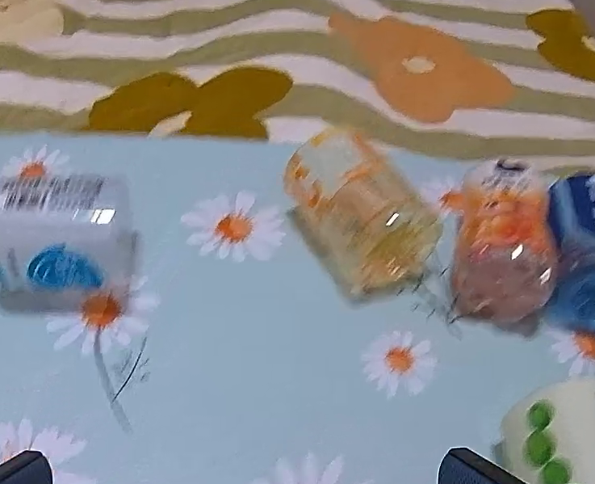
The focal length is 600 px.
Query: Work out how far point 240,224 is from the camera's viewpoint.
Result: 0.361m
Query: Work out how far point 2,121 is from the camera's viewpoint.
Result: 0.716m
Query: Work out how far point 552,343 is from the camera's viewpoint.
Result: 0.329m
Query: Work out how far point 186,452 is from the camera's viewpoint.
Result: 0.259m
